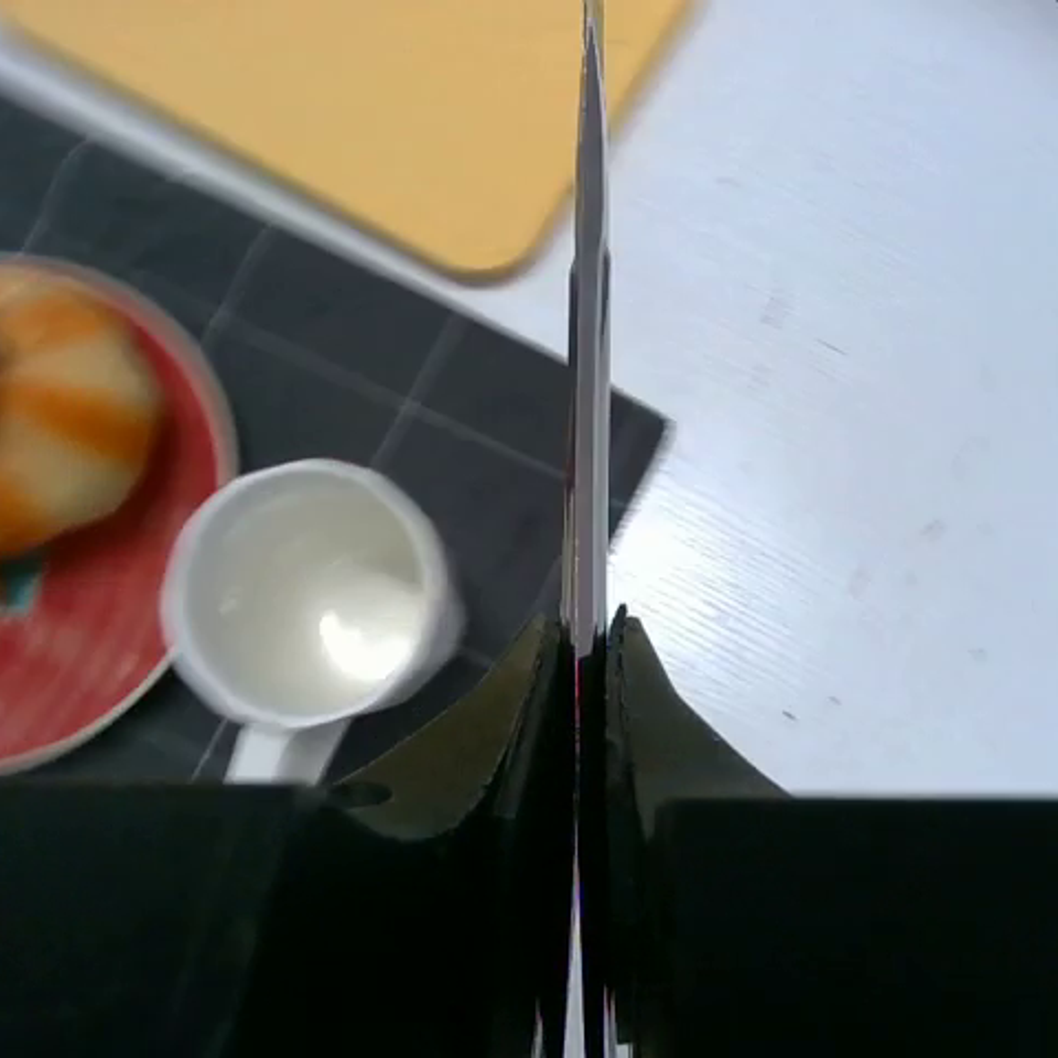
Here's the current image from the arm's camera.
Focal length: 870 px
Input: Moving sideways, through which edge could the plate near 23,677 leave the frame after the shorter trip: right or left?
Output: Left
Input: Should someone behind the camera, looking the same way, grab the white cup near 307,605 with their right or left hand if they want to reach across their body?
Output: Right
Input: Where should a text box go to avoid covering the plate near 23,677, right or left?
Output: Right
